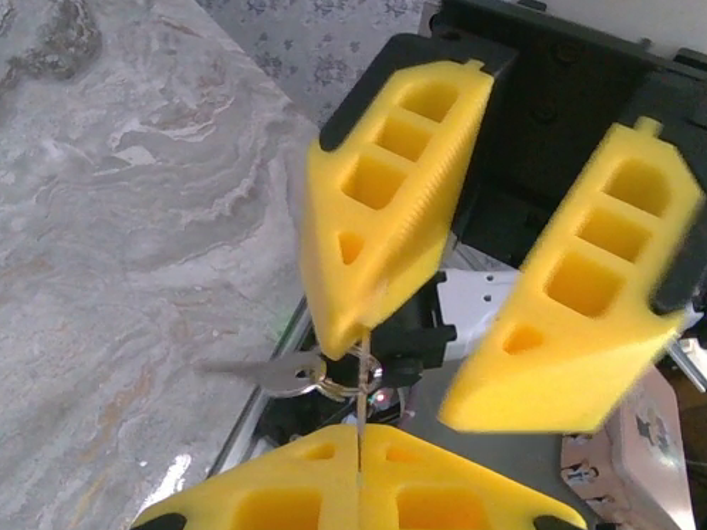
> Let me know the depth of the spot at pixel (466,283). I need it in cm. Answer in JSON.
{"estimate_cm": 43.5}
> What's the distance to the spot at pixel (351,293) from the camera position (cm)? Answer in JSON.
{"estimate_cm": 9.7}
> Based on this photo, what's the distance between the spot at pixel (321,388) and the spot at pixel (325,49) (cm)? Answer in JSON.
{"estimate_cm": 41.9}
